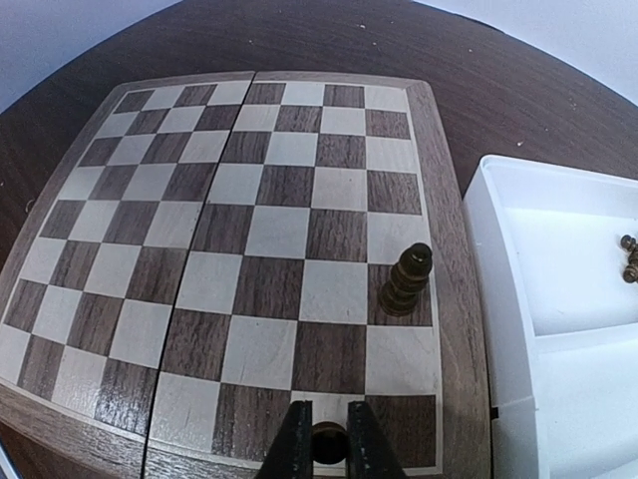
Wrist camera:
Query: Before I do anything, I need to know how wide the dark pawn at column 409, row 274 is. I need it in mm.
Result: 14
Query: closer to camera: the dark pawn at column 409, row 274 or the white tray at column 548, row 225?
Result: dark pawn
